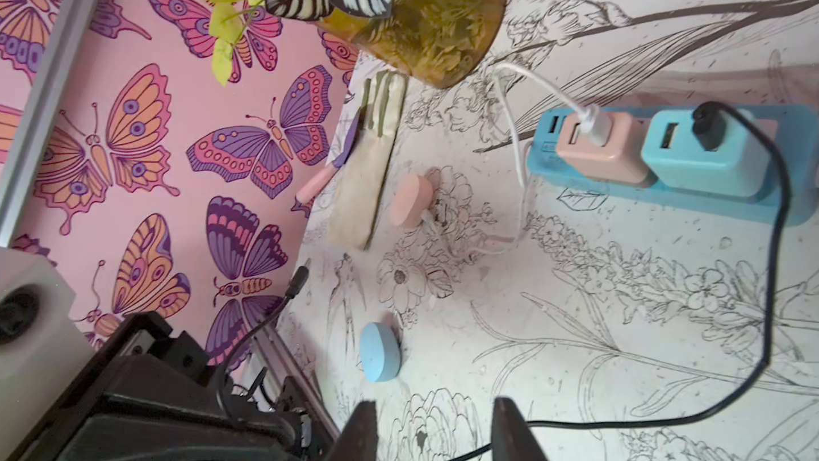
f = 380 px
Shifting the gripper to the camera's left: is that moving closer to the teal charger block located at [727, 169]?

no

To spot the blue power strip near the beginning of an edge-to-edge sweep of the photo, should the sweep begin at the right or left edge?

right

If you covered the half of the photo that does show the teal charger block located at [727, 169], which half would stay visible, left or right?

left

